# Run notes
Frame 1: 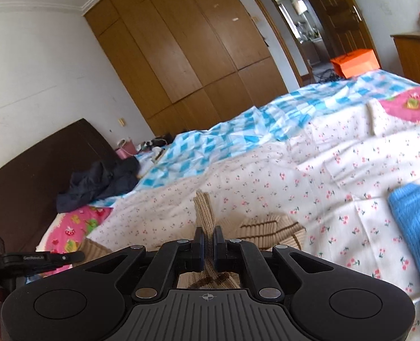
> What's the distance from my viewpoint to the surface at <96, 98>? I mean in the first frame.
1.81 m
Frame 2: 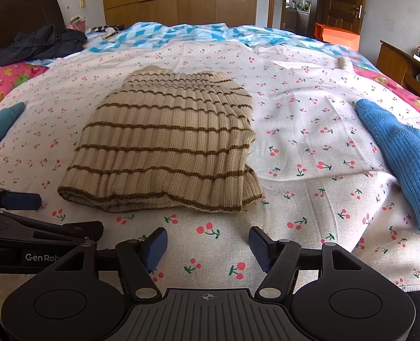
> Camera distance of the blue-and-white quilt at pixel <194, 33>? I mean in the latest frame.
0.72 m
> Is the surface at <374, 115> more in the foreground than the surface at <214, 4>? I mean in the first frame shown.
yes
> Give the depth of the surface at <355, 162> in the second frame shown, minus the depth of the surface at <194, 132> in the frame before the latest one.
-1.08 m
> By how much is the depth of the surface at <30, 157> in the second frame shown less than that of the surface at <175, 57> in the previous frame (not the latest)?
1.87 m
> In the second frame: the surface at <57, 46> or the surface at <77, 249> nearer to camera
the surface at <77, 249>
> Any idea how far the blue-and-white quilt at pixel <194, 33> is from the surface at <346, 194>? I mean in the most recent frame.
0.81 m
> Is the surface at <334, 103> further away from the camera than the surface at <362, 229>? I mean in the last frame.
yes
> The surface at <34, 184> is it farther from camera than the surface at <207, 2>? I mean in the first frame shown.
no
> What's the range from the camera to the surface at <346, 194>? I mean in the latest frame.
0.17 m
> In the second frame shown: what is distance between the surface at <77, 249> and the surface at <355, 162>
0.27 m
